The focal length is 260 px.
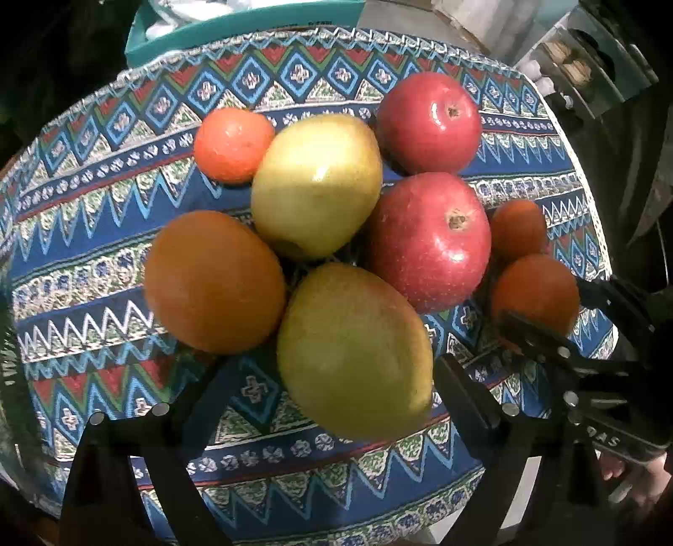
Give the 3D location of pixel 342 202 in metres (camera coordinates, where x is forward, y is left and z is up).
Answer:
(0.100, -0.003, 0.032)

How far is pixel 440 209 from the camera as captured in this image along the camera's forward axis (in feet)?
0.34

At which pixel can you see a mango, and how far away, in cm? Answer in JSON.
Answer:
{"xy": [356, 353], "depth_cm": 8.1}

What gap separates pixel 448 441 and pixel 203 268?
0.17 m

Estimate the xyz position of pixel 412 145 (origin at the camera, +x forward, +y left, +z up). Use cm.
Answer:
(13.1, -4.5, 8.1)

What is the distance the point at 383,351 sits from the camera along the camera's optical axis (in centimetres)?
8.3

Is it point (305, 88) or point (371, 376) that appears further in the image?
point (305, 88)

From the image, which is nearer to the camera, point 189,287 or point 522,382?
point 189,287

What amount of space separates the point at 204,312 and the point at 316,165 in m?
0.07

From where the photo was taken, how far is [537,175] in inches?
7.50

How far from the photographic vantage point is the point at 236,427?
0.12 m

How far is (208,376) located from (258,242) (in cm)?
5.5

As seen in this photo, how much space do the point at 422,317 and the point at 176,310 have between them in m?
0.13

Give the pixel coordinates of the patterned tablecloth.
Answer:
(105, 294)

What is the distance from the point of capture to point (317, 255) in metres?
0.12

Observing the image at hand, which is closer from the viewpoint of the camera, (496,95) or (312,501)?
(312,501)

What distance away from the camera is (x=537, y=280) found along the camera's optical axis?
0.11m

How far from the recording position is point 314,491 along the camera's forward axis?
116mm

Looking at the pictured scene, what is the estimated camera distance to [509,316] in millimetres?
118
